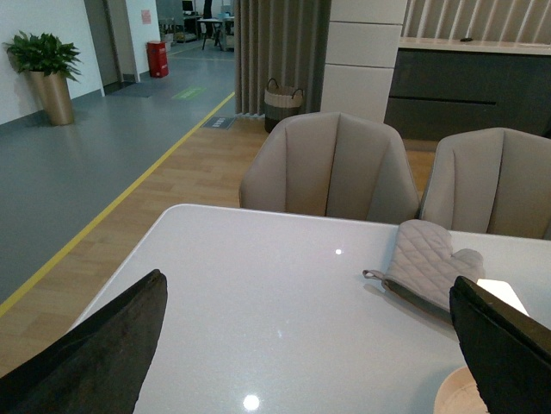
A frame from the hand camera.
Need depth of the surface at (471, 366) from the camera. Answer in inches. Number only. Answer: 3.5
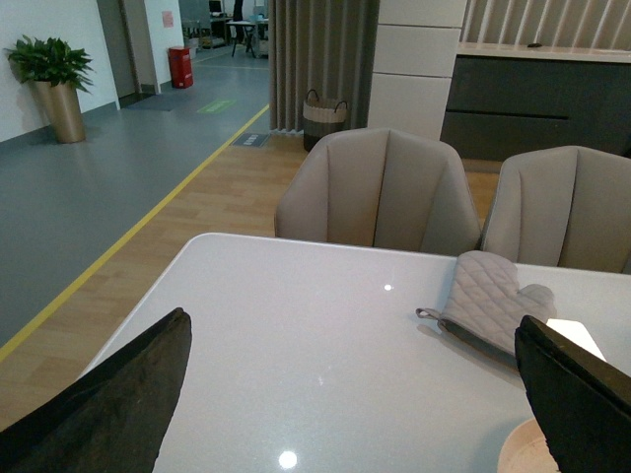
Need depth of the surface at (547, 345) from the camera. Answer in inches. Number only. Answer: 3.4
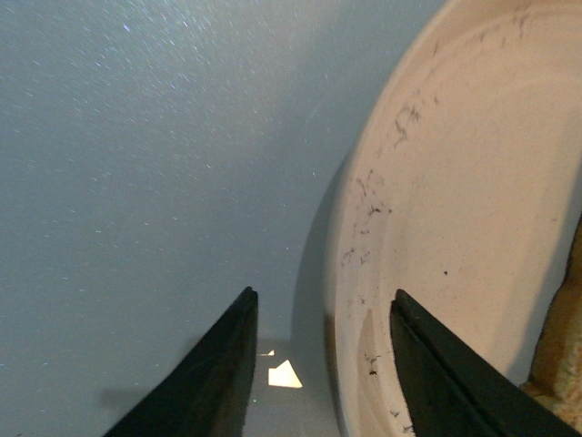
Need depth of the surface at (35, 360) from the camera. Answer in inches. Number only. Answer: 4.0
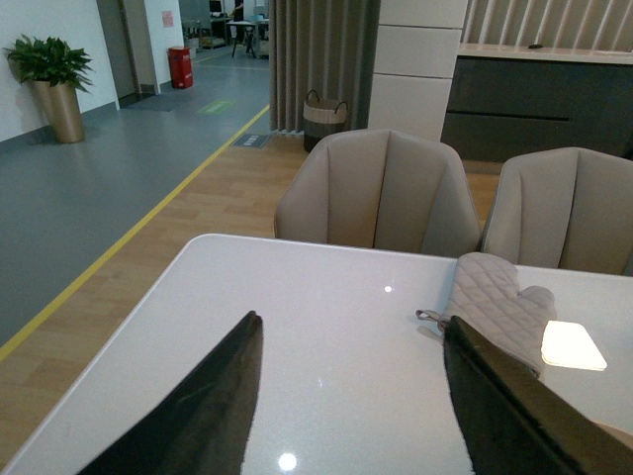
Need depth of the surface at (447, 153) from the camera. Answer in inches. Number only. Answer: 32.3
